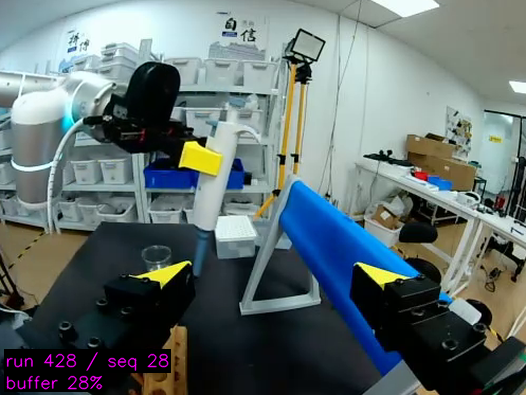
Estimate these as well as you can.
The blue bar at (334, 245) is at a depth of 0.20 meters.
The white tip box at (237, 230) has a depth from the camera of 0.59 meters.
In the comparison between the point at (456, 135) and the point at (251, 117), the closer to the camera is the point at (251, 117).
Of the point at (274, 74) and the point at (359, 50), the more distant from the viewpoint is the point at (359, 50).
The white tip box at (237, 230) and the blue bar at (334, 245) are 0.42 meters apart.
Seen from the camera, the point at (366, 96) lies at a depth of 2.40 meters.
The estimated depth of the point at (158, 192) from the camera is 2.11 meters.
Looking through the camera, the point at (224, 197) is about 2.31 meters away.
